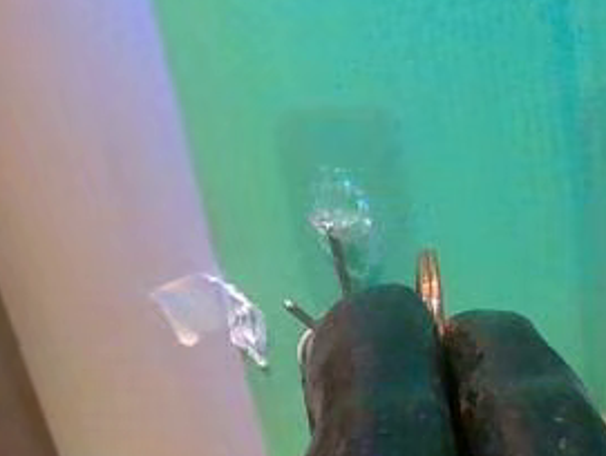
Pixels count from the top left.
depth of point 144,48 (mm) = 315
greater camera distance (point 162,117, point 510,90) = point 162,117
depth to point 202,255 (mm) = 319
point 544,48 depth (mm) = 142
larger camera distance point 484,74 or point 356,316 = point 484,74
